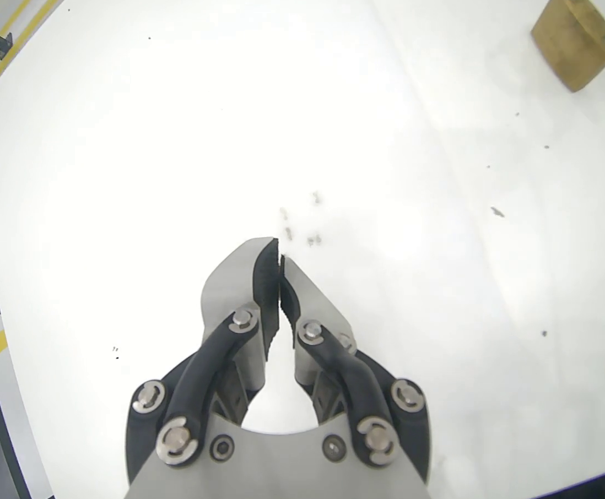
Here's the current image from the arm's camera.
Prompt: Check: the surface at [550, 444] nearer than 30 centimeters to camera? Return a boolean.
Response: true

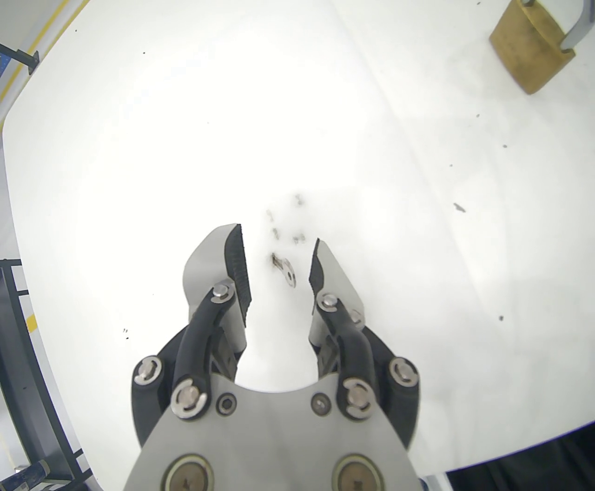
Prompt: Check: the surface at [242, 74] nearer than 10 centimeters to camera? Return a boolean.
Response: false

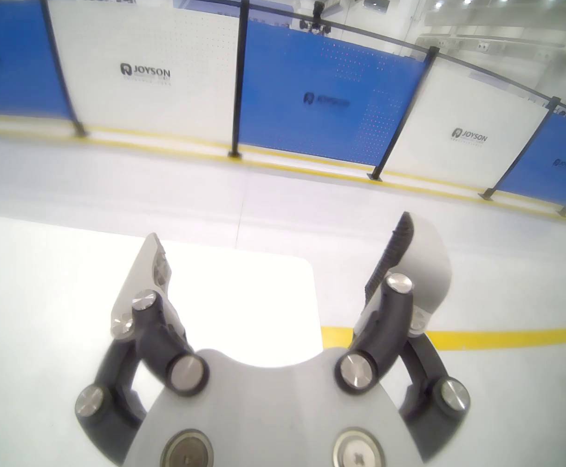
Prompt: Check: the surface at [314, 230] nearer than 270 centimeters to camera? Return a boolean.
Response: true

